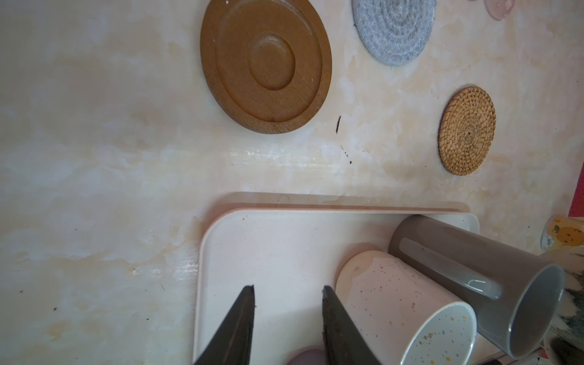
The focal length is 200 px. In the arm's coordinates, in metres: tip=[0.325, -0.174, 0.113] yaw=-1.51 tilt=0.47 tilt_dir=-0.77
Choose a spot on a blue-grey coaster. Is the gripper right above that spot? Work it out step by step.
Blue-grey coaster: at (392, 23)
Where the gripper would land: (247, 221)
Gap right in the picture ≈ 0.149 m
Gap up in the picture ≈ 0.176 m
Picture right, in the arm's axes = (cos(yaw), sin(yaw)) = (cos(-1.51), sin(-1.51)) = (0.061, -0.998)
Picture up, in the arm's axes = (-sin(yaw), cos(yaw)) = (0.998, 0.061)
Move = gap right * picture right + gap up * picture up = 0.149 * (0.061, -0.998) + 0.176 * (0.998, 0.061) = (0.185, -0.138) m
New position = tip + move = (0.325, -0.174) + (0.185, -0.138) = (0.510, -0.312) m
Length of the move = sqrt(0.185^2 + (-0.138)^2) = 0.231 m
Lined up (within 0.02 m)? 0.231 >= 0.02, so no
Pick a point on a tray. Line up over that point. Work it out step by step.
Tray: at (283, 251)
Where the gripper would land: (247, 221)
Gap right in the picture ≈ 0.035 m
Gap up in the picture ≈ -0.034 m
Picture right, in the arm's axes = (cos(yaw), sin(yaw)) = (cos(-1.51), sin(-1.51)) = (0.061, -0.998)
Picture up, in the arm's axes = (-sin(yaw), cos(yaw)) = (0.998, 0.061)
Move = gap right * picture right + gap up * picture up = 0.035 * (0.061, -0.998) + (-0.034) * (0.998, 0.061) = (-0.032, -0.037) m
New position = tip + move = (0.325, -0.174) + (-0.032, -0.037) = (0.293, -0.211) m
Length of the move = sqrt((-0.032)^2 + (-0.037)^2) = 0.049 m
Lined up before moving (within 0.02 m)? 0.049 >= 0.02, so no
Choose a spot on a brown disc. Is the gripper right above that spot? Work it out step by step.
Brown disc: at (266, 60)
Where the gripper would land: (247, 221)
Gap right in the picture ≈ 0.019 m
Gap up in the picture ≈ 0.129 m
Picture right, in the arm's axes = (cos(yaw), sin(yaw)) = (cos(-1.51), sin(-1.51)) = (0.061, -0.998)
Picture up, in the arm's axes = (-sin(yaw), cos(yaw)) = (0.998, 0.061)
Move = gap right * picture right + gap up * picture up = 0.019 * (0.061, -0.998) + 0.129 * (0.998, 0.061) = (0.130, -0.011) m
New position = tip + move = (0.325, -0.174) + (0.130, -0.011) = (0.455, -0.185) m
Length of the move = sqrt(0.130^2 + (-0.011)^2) = 0.130 m
Lined up (within 0.02 m)? 0.130 >= 0.02, so no
